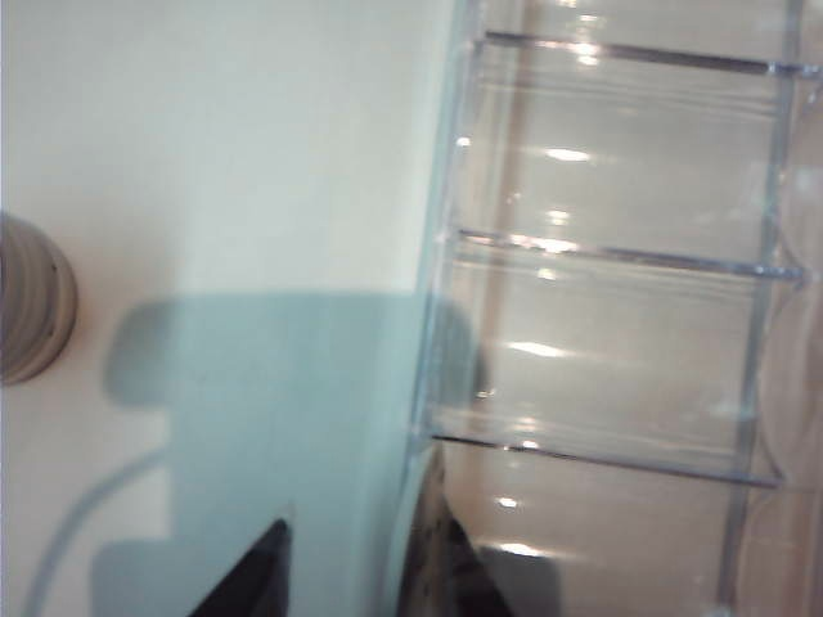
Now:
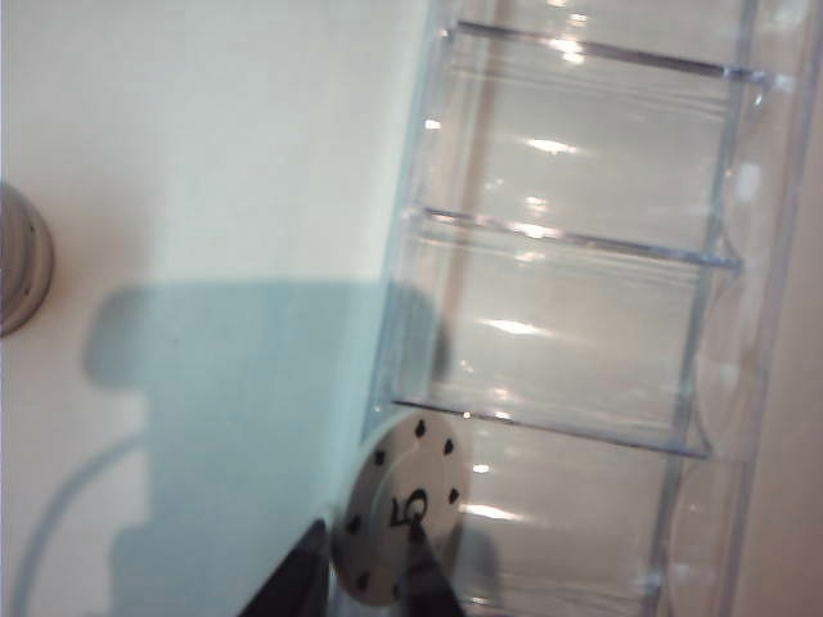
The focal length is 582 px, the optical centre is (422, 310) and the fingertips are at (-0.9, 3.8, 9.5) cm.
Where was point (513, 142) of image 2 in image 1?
[547, 155]
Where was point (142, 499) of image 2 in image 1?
[162, 518]
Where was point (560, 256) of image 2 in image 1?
[602, 273]
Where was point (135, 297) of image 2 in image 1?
[157, 312]
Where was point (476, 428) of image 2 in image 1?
[520, 461]
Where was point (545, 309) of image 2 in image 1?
[590, 330]
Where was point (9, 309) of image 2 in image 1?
[33, 351]
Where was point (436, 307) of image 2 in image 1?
[473, 333]
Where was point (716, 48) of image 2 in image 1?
[761, 44]
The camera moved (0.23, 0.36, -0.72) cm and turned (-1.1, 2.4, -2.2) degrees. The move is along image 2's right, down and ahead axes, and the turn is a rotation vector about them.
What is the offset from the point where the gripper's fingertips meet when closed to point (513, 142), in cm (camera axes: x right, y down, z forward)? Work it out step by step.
Same point in image 1: (547, 155)
Lens distortion: small
Without the rotation = (547, 155) rotated by (1.1, -2.4, 2.2) degrees = (528, 149)
Parallax in x = 528 - 513 = 15 px
Pixels from centre = 528 - 422 = 106 px
Depth = (focal length * move right - pixels from centre * move ahead) / parallax = (582 * 0.23 - 106 * (-0.72)) / 15 = (133.86 - (-76.32)) / 15 = 210.18 / 15 = 14.0 cm
Right of the camera = (x - centre x) * depth / focal length = (513 - 422) * 14.0 / 582 = 2.2 cm
Down from the camera = (y - centre y) * depth / focal length = (142 - 310) * 14.0 / 582 = -4.0 cm
From the fingertips = (right, down, depth) - fingertips = (2.2, -4.0, 14.0) - (-0.9, 3.8, 9.5) = (3.1, -7.8, 4.5) cm
Between the fingers? no
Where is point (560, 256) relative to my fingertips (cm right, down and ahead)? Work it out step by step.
Same point in image 1: (602, 273)
Lens distortion: small
Without the rotation = (602, 273) rotated by (1.1, -2.4, 2.2) degrees = (577, 269)
Parallax in x = 577 - 560 = 17 px
Pixels from centre = 577 - 422 = 155 px
Depth = (focal length * move right - pixels from centre * move ahead) / parallax = (582 * 0.23 - 155 * (-0.72)) / 17 = (133.86 - (-111.6)) / 17 = 245.46 / 17 = 14.4 cm
Right of the camera = (x - centre x) * depth / focal length = (560 - 422) * 14.4 / 582 = 3.4 cm
Down from the camera = (y - centre y) * depth / focal length = (256 - 310) * 14.4 / 582 = -1.3 cm
From the fingertips = (right, down, depth) - fingertips = (3.4, -1.3, 14.4) - (-0.9, 3.8, 9.5) = (4.3, -5.1, 4.9) cm
Between the fingers? no
